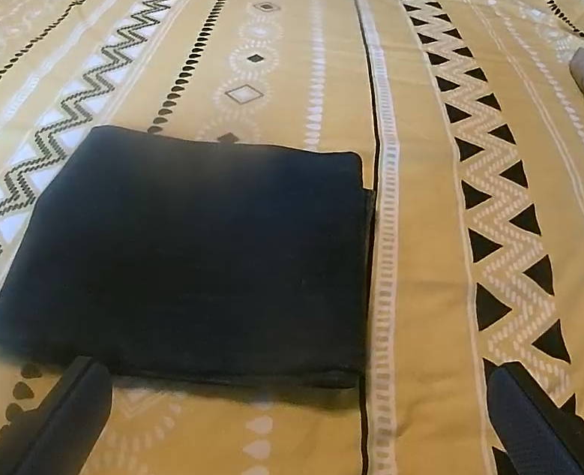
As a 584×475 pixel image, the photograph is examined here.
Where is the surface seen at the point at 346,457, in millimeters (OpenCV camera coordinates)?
(36, 149, 286)

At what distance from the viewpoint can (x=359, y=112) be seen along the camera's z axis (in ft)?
1.801

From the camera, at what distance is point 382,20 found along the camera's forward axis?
0.738 metres

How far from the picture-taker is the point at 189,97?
563 mm

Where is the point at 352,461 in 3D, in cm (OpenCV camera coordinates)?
(4.0, 15.1, 28.4)

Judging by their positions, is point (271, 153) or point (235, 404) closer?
point (235, 404)

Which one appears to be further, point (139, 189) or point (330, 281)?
point (139, 189)

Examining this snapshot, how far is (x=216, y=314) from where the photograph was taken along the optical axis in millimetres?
322

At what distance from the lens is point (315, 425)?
11.87 inches

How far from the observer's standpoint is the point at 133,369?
29.8 centimetres

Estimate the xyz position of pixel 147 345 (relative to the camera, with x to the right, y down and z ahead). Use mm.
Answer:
(-101, 75, 304)

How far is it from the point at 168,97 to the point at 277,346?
389 mm

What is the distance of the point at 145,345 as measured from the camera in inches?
11.98

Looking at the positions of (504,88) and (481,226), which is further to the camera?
(504,88)

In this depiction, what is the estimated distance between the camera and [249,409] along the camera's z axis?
0.308m

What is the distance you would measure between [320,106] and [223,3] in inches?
15.09

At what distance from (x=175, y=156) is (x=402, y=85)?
334 mm

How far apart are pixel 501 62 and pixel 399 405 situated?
584 millimetres

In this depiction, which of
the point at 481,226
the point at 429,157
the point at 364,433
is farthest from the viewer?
the point at 429,157

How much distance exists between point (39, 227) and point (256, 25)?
1.683 ft

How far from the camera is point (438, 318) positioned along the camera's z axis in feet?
1.180

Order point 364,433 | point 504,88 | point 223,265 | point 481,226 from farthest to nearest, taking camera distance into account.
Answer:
point 504,88
point 481,226
point 223,265
point 364,433

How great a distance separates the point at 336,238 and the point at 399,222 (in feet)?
0.326
